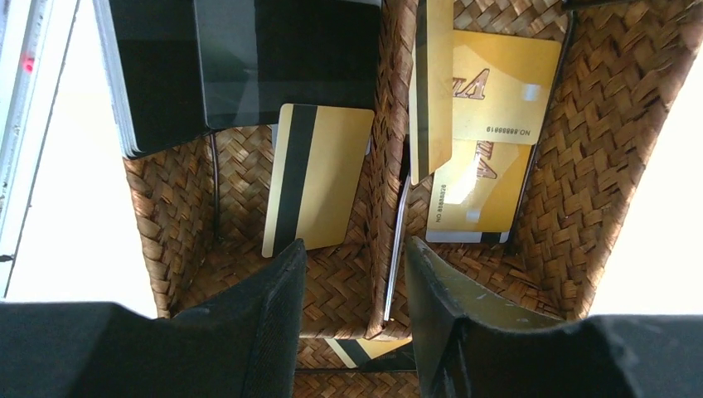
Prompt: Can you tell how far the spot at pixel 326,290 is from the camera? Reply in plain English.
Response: From where the picture was taken, the spot at pixel 326,290 is about 7.3 in away.

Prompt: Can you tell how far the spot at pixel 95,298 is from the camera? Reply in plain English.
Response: From where the picture was taken, the spot at pixel 95,298 is about 9.4 in away.

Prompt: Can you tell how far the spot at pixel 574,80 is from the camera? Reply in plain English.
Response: From where the picture was taken, the spot at pixel 574,80 is about 7.1 in away.

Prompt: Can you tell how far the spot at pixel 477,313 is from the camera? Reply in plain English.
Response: From where the picture was taken, the spot at pixel 477,313 is about 2.9 in away.

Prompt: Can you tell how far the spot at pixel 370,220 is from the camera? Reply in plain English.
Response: From where the picture was taken, the spot at pixel 370,220 is about 7.9 in away.

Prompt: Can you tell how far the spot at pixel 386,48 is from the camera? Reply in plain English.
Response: From where the picture was taken, the spot at pixel 386,48 is about 6.2 in away.

